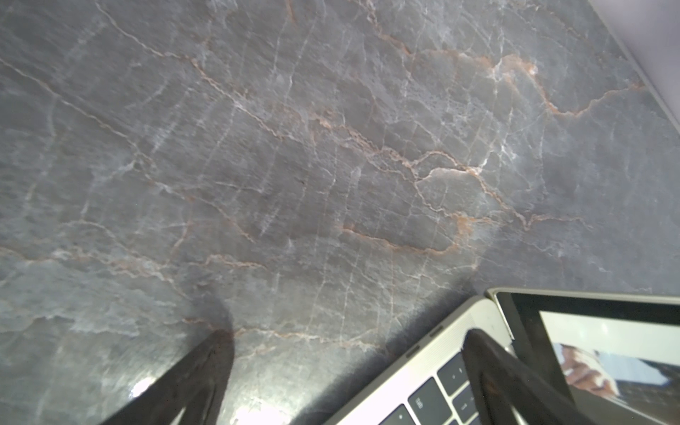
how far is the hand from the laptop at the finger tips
10.1 cm.
